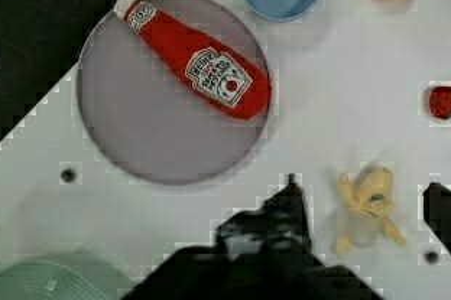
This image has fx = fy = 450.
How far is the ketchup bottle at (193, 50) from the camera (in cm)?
56.7
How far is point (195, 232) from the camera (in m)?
0.589
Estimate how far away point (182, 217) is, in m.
0.589
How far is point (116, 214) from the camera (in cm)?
58.9
